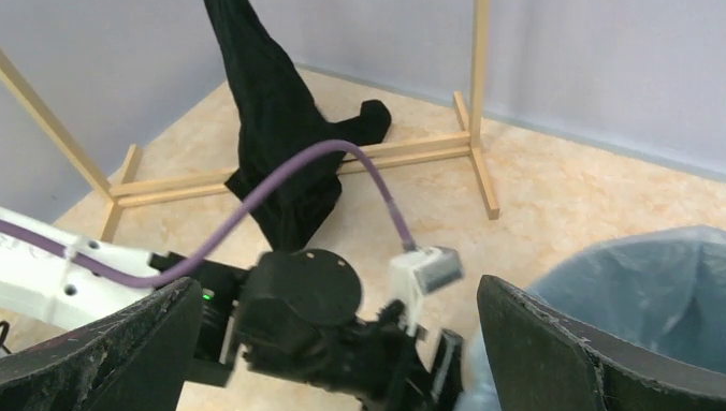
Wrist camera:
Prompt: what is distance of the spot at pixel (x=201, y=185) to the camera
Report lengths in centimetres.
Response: About 75.4 cm.

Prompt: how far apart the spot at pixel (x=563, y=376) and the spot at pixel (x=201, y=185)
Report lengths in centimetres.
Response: About 73.2 cm.

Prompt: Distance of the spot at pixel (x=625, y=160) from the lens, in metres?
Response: About 0.690 m.

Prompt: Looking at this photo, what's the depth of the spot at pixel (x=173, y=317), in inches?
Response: About 4.8 in.

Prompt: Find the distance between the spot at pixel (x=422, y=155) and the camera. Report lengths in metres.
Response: About 0.732 m.

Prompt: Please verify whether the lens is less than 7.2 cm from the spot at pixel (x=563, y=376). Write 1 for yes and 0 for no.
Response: 0

